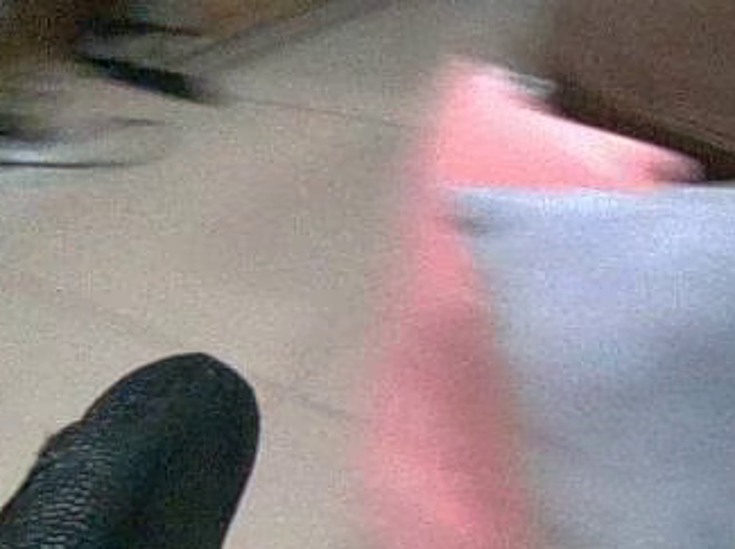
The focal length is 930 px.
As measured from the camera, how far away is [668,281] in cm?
29.8

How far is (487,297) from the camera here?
35.7 cm

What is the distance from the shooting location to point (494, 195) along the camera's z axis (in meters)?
0.36

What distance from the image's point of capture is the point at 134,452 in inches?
2.93

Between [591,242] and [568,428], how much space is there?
0.221ft

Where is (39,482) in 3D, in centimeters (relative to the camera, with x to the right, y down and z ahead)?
(-2.5, 1.6, 7.2)

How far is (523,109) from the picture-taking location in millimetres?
523

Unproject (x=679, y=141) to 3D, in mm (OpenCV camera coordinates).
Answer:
(167, -71, 485)

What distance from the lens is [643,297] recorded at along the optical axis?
30.3 centimetres

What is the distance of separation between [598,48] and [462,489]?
27.4cm

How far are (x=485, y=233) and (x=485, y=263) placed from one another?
0.037 feet

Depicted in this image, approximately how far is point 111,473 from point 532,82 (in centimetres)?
55.8

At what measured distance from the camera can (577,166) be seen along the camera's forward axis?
456 millimetres

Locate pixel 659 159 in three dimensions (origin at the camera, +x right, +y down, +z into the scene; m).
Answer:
(0.138, -0.054, 0.431)

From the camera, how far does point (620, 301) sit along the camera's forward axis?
309 millimetres

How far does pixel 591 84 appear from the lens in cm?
54.6

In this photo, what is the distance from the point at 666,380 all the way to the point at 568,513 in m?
0.07
